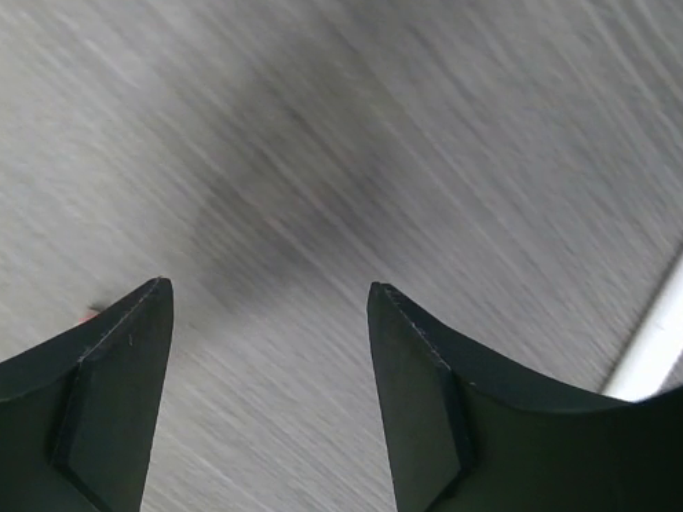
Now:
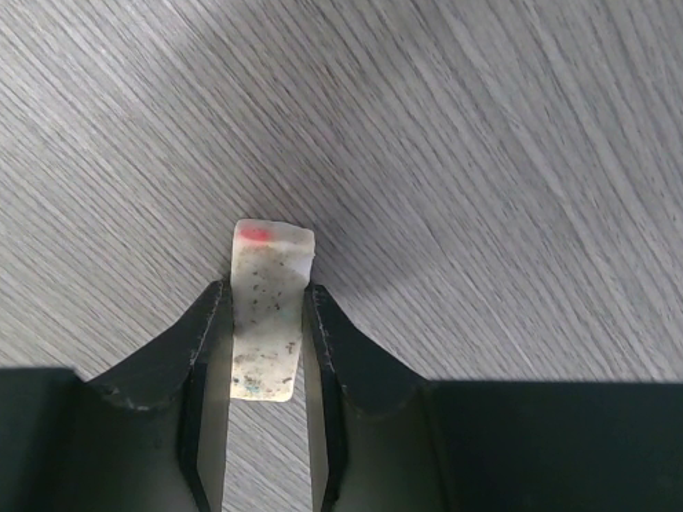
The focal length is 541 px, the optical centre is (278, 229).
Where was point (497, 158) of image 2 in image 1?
[261, 243]
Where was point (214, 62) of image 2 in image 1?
[25, 192]
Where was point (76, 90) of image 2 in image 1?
out of view
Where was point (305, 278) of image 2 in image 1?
moved
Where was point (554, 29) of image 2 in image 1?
[273, 145]
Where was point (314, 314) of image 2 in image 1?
on the gripper
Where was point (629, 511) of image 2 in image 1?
on the gripper
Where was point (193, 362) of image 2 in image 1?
on the gripper
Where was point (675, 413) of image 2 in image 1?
on the gripper
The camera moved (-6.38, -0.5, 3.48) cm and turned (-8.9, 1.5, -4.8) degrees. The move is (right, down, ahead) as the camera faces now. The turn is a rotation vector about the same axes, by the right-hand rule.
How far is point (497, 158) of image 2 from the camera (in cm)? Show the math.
Same point in image 1: (261, 243)
Lens distortion: small
Without the rotation = (261, 243) rotated by (8.9, -1.5, 4.8) degrees = (249, 157)
Shift in x = 249 - 497 = -248 px
Pixels from centre = 249 - 278 = -29 px
Depth = (focal length * move right - pixels from centre * move ahead) / shift = (541 * (-6.38) - (-29) * 3.48) / (-248) = (-3451.58 - (-100.92)) / (-248) = -3350.66 / (-248) = 13.5 cm
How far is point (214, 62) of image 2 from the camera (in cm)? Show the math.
Same point in image 1: (25, 192)
Lens distortion: small
Without the rotation = (25, 192) rotated by (8.9, -1.5, 4.8) degrees = (8, 82)
Shift in x = 8 - 214 = -206 px
Pixels from centre = 8 - 278 = -270 px
Depth = (focal length * move right - pixels from centre * move ahead) / shift = (541 * (-6.38) - (-270) * 3.48) / (-206) = (-3451.58 - (-939.6)) / (-206) = -2511.98 / (-206) = 12.2 cm
